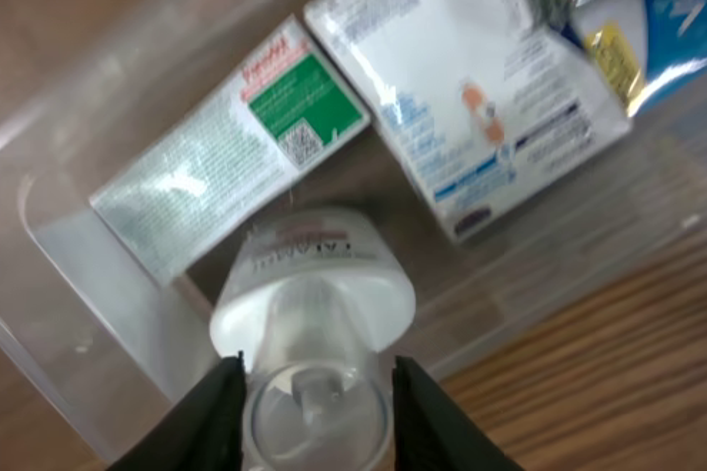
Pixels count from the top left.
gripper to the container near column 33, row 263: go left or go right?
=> From what I can see, left.
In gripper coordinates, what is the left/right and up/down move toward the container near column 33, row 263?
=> It's 156 mm to the left and 61 mm down.
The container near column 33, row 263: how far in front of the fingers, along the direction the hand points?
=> The container near column 33, row 263: 141 mm.
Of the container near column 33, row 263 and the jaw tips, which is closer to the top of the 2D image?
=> The container near column 33, row 263 is nearer the top of the 2D image than the jaw tips.
